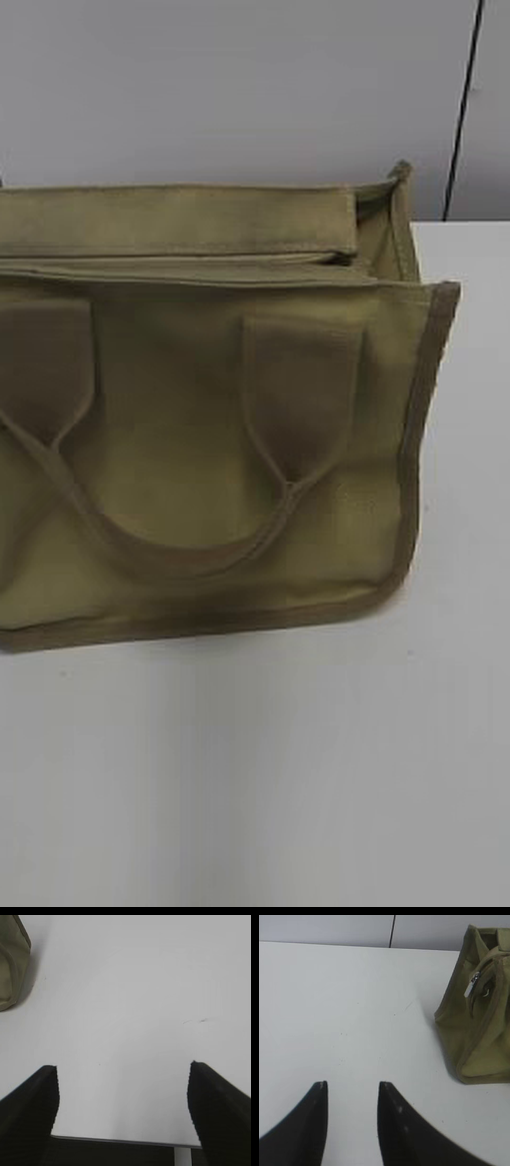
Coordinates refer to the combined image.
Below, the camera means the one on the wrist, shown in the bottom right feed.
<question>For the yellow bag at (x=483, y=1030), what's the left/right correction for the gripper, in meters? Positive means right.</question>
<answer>+0.171</answer>
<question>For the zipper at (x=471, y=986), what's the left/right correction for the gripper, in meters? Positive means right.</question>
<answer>+0.160</answer>
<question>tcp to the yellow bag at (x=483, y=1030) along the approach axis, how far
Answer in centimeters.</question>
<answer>21.4</answer>
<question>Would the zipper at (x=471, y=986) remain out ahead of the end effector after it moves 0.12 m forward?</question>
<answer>yes</answer>
